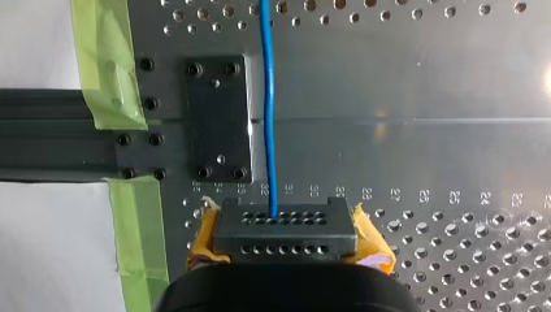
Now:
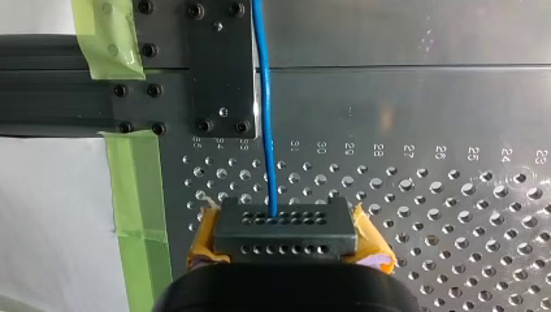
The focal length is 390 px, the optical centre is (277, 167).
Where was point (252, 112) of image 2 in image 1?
[249, 160]
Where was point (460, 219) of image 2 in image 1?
[445, 256]
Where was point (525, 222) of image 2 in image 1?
[506, 259]
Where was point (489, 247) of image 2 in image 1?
[473, 283]
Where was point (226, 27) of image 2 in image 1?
[223, 84]
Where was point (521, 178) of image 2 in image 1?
[500, 219]
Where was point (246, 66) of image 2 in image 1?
[241, 118]
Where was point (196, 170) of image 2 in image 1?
[196, 212]
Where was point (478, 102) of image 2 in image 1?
[457, 150]
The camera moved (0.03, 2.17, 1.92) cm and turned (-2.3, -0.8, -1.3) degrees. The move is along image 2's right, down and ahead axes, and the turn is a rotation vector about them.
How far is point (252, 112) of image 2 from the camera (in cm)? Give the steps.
In image 1: (249, 160)
Lens distortion: small
Without the rotation = (249, 160) rotated by (2.3, 0.8, 1.3) degrees = (255, 144)
Shift in y = 144 - 112 = 32 px
Pixels from centre = 144 - 167 = -23 px
Depth = (focal length * move down - pixels from centre * move ahead) / shift = (390 * 2.17 - (-23) * 1.92) / 32 = (846.3 - (-44.16)) / 32 = 890.46 / 32 = 27.8 cm
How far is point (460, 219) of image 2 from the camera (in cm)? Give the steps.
In image 1: (445, 256)
Lens distortion: small
Without the rotation = (445, 256) rotated by (2.3, 0.8, 1.3) degrees = (448, 244)
Shift in y = 244 - 219 = 25 px
Pixels from centre = 244 - 167 = 77 px
Depth = (focal length * move down - pixels from centre * move ahead) / shift = (390 * 2.17 - 77 * 1.92) / 25 = (846.3 - 147.84) / 25 = 698.46 / 25 = 27.9 cm
